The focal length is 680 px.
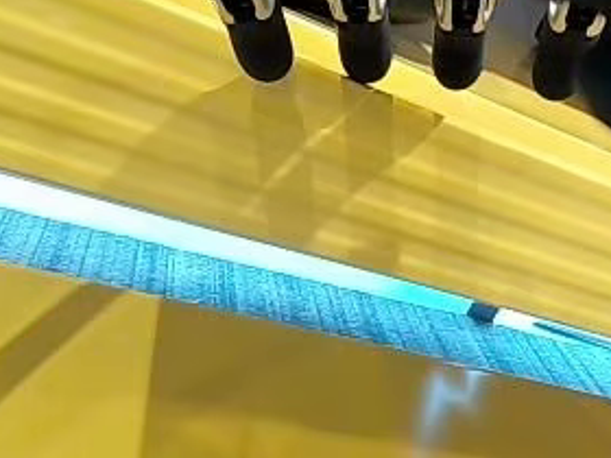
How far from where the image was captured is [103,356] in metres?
0.47

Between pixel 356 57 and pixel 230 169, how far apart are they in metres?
0.04

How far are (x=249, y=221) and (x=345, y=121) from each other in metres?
0.04

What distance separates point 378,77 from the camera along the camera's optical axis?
0.17m

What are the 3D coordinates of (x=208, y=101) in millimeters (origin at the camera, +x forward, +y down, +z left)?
(164, -30, 22)

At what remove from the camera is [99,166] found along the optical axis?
167 mm

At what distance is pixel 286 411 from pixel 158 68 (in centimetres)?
35.6

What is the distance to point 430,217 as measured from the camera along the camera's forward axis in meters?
0.18

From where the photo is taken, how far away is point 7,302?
50.2 centimetres

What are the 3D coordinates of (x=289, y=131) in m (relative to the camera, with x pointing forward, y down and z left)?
(0.170, -0.024, 0.004)

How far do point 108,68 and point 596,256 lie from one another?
5.49 inches

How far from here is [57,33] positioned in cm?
15.5

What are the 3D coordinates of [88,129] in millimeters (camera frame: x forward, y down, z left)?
(163, -22, 48)

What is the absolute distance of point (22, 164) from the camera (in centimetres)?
16.4

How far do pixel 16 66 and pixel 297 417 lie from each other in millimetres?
360

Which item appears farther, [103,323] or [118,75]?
[103,323]

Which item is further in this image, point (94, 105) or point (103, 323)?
point (103, 323)

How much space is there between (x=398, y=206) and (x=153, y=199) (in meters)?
0.06

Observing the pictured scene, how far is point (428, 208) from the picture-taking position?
0.595 ft

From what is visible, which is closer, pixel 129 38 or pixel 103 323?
pixel 129 38

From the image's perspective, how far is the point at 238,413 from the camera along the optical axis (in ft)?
1.50
